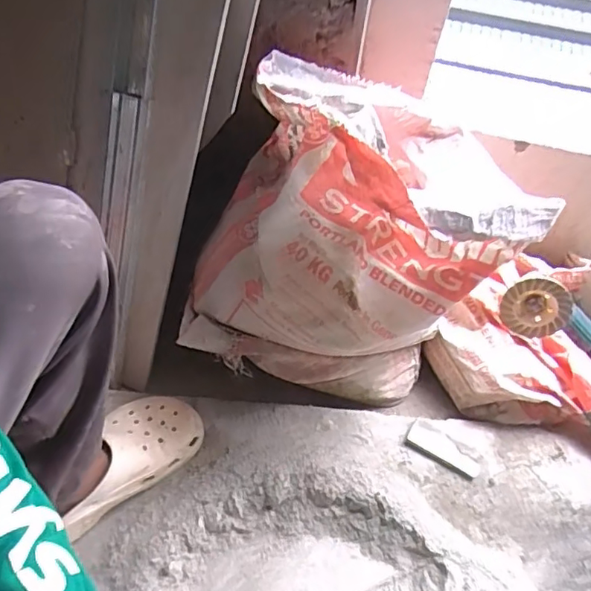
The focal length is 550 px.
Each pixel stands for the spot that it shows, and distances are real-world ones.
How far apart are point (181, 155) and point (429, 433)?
509mm

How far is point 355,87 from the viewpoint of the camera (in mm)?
646

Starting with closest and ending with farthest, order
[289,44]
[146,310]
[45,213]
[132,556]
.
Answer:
[45,213]
[132,556]
[289,44]
[146,310]

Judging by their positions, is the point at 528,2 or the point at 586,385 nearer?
the point at 586,385

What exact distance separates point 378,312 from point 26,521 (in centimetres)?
42.1

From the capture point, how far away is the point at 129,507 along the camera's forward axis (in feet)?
2.218

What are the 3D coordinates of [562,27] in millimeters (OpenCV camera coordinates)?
(915, -918, 1887)

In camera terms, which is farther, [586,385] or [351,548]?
[586,385]

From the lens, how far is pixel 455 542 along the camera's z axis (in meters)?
0.678

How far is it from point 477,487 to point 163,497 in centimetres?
41.4

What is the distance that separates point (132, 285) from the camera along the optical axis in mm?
763

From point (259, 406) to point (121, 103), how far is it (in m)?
0.441

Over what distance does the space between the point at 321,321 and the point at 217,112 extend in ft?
0.986

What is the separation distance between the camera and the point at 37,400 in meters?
0.406

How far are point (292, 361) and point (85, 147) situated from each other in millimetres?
391

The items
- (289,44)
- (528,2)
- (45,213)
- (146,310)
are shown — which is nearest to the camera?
(45,213)

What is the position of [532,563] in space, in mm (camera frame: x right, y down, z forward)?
(294, 332, 681)

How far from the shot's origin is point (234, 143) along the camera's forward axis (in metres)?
0.747

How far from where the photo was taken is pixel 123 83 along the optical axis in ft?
2.197

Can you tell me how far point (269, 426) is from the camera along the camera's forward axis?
0.777 meters

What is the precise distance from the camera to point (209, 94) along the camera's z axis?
0.685m

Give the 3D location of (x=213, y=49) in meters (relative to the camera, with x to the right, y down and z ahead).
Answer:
(-0.096, -0.290, 0.649)

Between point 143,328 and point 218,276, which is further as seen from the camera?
point 143,328
